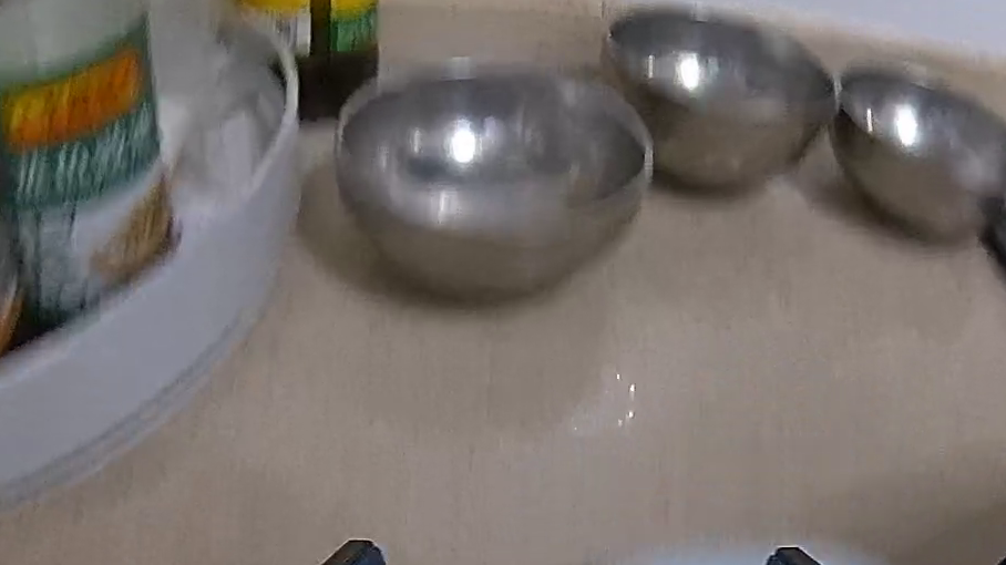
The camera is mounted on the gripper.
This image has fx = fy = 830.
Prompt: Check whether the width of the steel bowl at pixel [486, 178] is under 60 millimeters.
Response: No.

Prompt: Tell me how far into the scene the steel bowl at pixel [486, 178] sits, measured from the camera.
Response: 0.315 meters.

